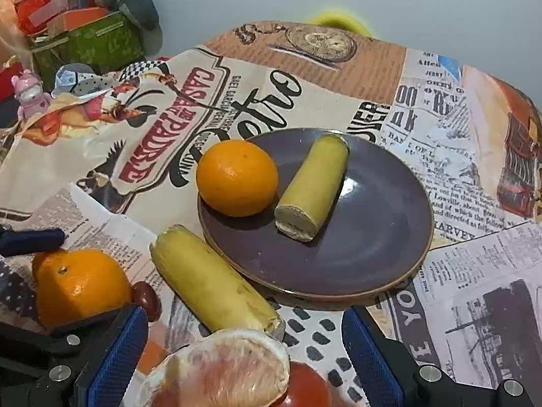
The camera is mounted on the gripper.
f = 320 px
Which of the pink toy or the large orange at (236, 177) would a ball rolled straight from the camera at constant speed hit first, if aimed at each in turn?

The large orange

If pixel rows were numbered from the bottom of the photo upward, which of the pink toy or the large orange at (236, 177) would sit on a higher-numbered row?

The pink toy

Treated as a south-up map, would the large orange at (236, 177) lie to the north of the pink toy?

Yes

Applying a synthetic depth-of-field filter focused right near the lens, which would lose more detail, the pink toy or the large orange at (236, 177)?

The pink toy

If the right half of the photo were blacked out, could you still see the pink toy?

Yes

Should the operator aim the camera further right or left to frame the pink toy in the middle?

Left

